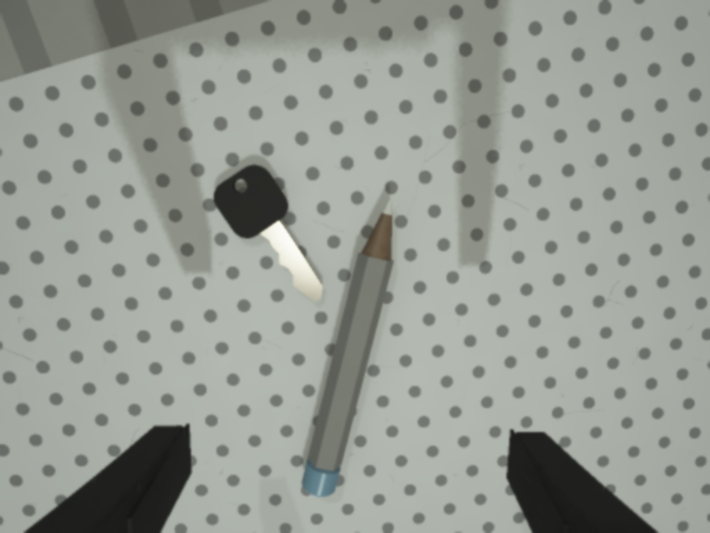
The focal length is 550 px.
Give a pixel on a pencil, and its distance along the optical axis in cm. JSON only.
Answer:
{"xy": [350, 358], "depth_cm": 16.2}

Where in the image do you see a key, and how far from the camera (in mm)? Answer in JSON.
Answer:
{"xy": [265, 220], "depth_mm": 161}

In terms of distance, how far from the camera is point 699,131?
168 millimetres

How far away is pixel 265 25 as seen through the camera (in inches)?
6.18

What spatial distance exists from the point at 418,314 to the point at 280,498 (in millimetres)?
75

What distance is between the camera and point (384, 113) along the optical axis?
162 millimetres

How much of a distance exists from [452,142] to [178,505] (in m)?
0.143

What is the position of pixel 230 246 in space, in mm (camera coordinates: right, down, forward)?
(-37, -6, 166)

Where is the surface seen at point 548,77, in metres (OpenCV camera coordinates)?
(0.057, -0.056, 0.163)

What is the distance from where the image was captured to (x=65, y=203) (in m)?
0.161

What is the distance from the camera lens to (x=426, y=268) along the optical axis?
0.557ft

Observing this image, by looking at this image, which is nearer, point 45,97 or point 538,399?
point 45,97

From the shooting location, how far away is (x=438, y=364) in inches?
6.88

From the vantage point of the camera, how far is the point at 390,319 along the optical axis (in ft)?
0.563

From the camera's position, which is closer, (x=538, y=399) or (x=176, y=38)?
(x=176, y=38)

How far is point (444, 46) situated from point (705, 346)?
127 mm

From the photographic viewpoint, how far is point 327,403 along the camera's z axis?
16.6cm

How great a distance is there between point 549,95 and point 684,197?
0.176 feet
